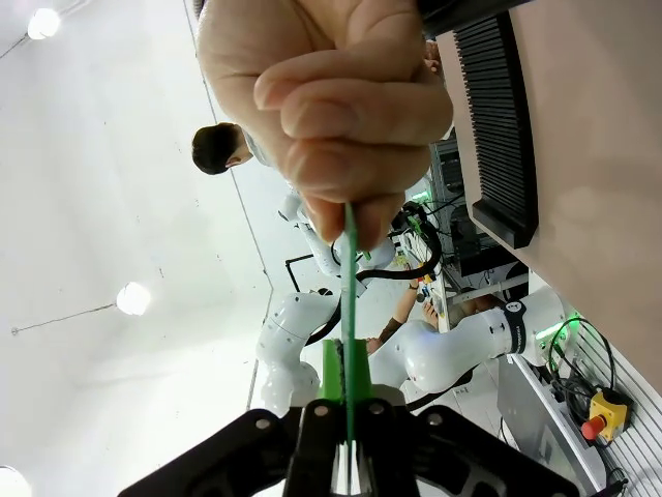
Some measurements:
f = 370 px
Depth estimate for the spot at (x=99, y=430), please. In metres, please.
3.256
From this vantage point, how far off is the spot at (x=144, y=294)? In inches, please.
128.2
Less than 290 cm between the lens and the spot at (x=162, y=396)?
Nope.
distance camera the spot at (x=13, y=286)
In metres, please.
3.473
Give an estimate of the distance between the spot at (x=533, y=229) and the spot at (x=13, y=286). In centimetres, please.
528.2
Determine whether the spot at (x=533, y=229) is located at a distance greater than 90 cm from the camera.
Nope.
